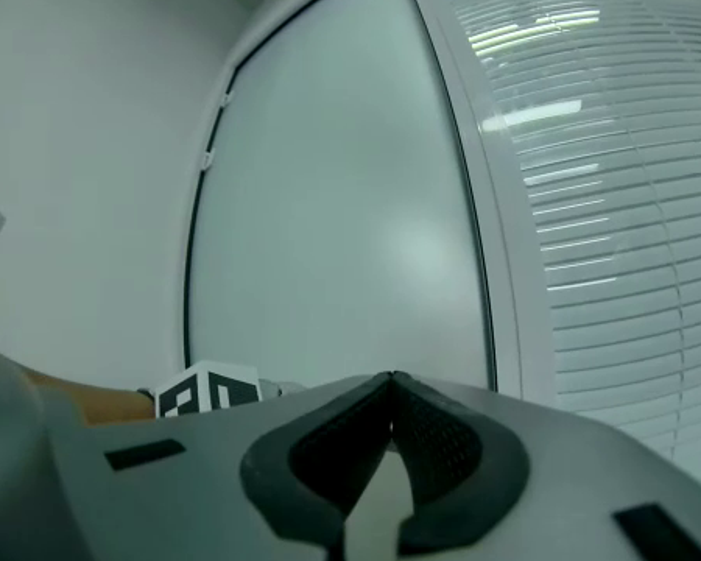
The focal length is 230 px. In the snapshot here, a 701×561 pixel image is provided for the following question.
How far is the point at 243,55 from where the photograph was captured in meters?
0.79

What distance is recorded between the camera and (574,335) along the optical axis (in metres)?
0.16

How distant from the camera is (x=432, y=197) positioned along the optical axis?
27.3 cm

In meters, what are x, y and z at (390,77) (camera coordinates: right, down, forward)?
(0.056, -0.357, 0.324)

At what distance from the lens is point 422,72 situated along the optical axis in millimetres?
286

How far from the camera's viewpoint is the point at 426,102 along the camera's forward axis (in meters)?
0.28

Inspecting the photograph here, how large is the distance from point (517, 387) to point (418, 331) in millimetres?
128

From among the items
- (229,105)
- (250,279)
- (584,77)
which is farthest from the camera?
(229,105)

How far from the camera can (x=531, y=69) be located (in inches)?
6.73

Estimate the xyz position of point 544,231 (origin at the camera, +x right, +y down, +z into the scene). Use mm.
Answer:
(187, -45, 177)

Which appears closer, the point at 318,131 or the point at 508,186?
the point at 508,186

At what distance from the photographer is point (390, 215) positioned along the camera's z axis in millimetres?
308

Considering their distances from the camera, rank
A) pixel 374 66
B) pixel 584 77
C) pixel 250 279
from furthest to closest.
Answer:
pixel 250 279 > pixel 374 66 > pixel 584 77

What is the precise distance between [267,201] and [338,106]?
0.813 feet

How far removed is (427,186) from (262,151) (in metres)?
0.46

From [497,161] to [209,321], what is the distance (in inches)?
28.90

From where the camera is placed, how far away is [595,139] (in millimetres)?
137

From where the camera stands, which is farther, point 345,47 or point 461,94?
point 345,47

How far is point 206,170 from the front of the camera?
0.78 m

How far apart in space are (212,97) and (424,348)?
1270 millimetres

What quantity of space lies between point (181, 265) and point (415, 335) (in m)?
0.81

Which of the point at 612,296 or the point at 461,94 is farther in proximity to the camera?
the point at 461,94

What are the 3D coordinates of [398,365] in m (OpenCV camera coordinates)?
(0.058, 0.109, 0.290)
